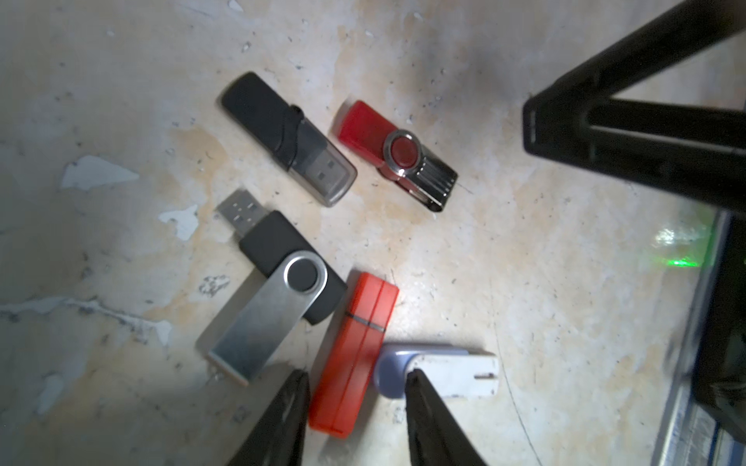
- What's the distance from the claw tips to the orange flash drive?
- approx. 0.012 m
